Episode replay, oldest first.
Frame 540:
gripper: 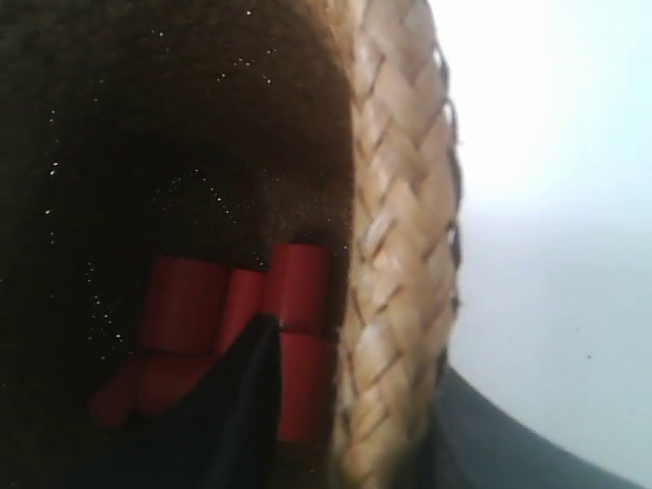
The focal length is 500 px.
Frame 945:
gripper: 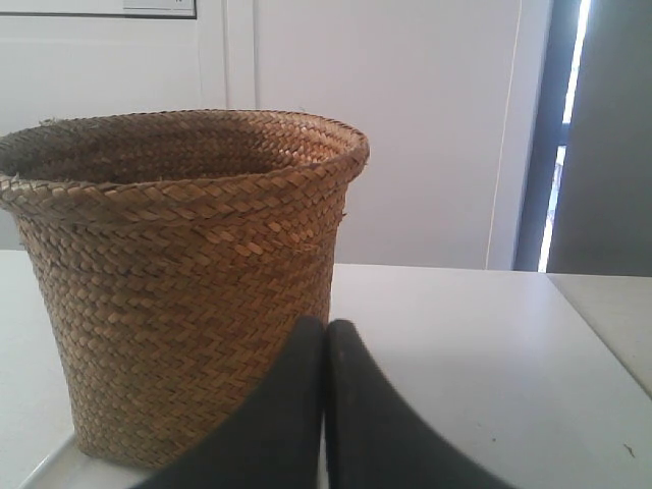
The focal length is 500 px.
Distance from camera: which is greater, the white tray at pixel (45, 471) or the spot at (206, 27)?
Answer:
the spot at (206, 27)
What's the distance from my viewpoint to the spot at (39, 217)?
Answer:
25.5cm
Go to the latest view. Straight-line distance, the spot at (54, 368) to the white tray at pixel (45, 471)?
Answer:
14.9cm
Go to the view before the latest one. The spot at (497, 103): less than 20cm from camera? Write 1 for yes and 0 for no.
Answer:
0
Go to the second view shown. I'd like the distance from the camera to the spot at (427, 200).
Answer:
108.6cm
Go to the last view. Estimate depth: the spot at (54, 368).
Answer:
50.1cm
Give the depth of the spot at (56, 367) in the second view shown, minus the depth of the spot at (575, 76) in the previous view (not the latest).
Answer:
8.0cm
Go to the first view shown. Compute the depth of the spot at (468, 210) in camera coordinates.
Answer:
38.9cm
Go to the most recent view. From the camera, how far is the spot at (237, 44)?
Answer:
105.1cm
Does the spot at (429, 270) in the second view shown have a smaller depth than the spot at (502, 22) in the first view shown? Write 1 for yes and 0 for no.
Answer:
0
